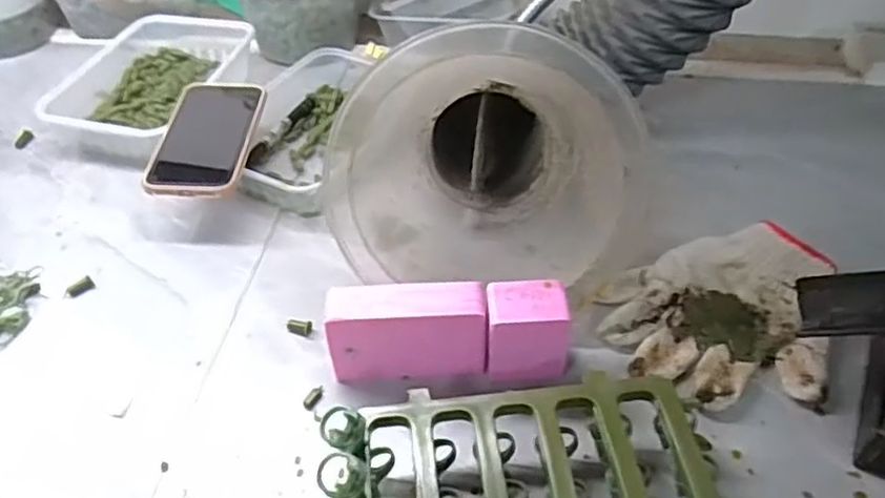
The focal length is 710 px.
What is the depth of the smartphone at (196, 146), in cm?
63.7
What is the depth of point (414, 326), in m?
0.484
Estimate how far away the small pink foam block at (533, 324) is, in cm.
49.3
